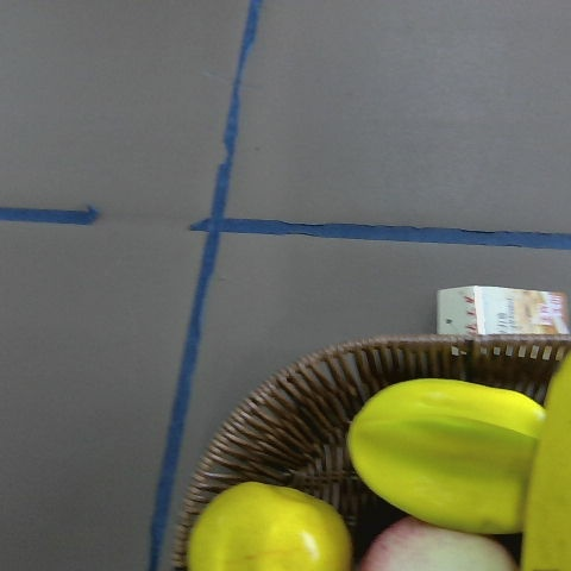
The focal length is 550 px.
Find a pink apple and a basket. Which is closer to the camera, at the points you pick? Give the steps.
Pink apple: pixel (412, 546), depth ≈ 21.1 cm
Basket: pixel (284, 437), depth ≈ 28.2 cm
Comparison: 21.1 < 28.2
Closer: pink apple
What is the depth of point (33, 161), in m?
0.395
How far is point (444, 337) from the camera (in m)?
0.278
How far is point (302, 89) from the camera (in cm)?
38.3
